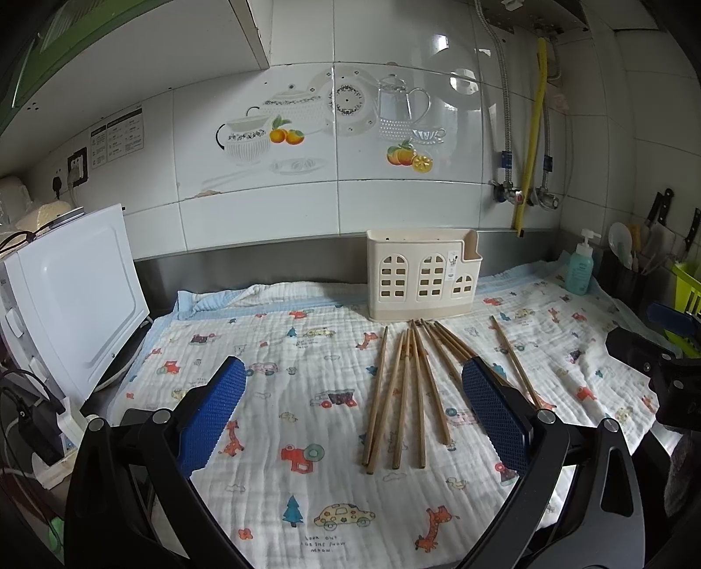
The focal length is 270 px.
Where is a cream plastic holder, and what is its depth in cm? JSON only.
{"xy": [422, 273], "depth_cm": 41.2}
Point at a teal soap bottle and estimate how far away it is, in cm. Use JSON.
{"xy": [580, 267], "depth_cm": 47.5}
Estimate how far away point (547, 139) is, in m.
0.471
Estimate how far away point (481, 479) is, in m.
0.185
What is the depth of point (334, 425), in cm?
26.5
